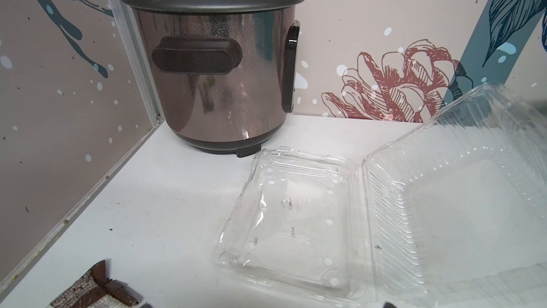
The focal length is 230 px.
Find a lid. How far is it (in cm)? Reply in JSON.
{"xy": [243, 3], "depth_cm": 20.0}
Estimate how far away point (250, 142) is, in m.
0.31
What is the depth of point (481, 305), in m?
0.18
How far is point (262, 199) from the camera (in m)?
0.27
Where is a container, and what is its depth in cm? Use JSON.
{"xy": [455, 218], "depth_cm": 24.9}
